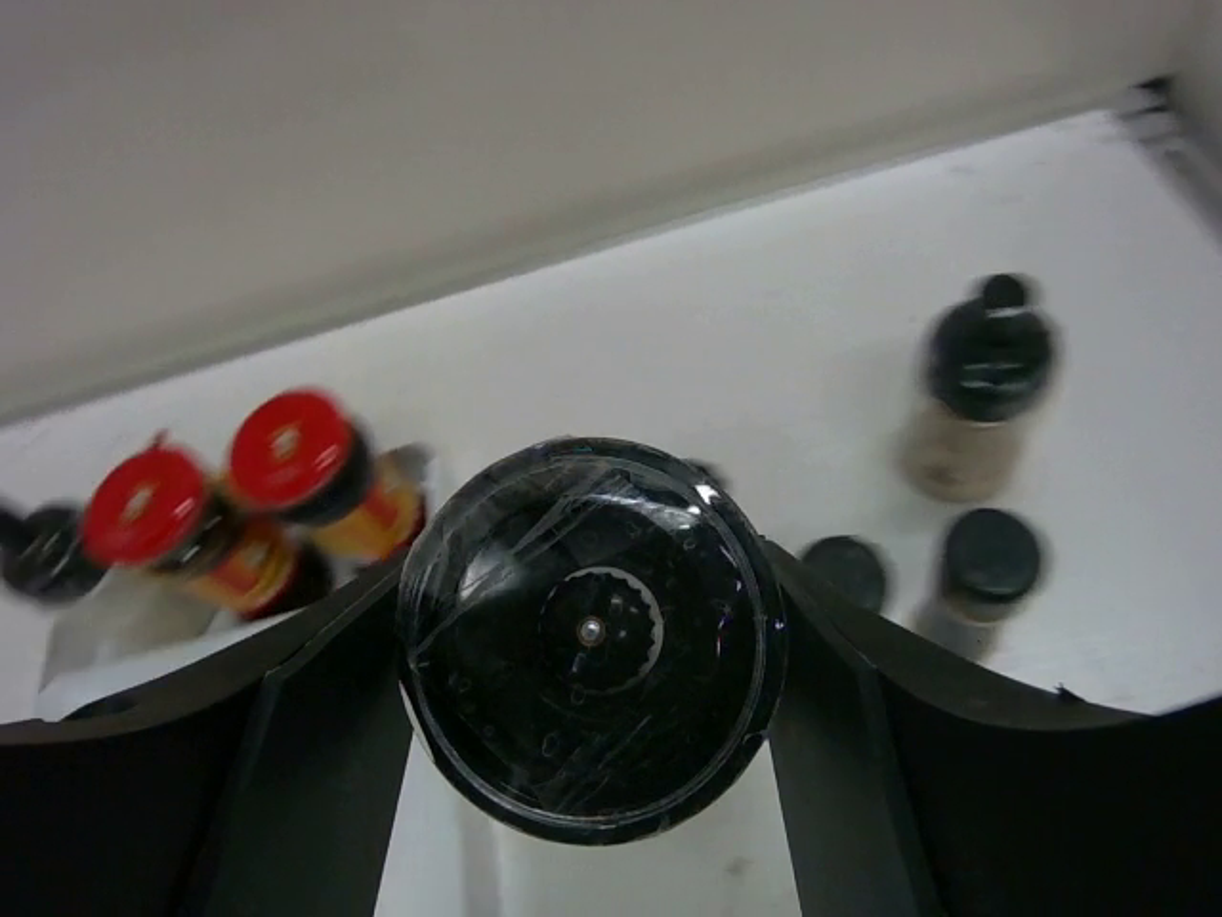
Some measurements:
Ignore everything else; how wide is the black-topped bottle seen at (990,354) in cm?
Best guess: 5.3 cm.
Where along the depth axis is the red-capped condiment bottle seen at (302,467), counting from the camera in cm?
36.3 cm, roughly.
